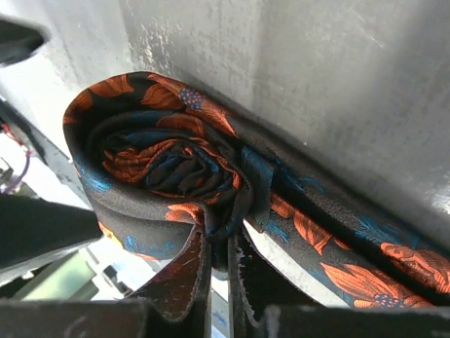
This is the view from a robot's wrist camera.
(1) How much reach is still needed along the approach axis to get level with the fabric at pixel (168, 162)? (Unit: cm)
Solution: ~1.1 centimetres
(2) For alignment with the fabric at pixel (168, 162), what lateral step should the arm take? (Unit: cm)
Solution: 2.0 centimetres to the left
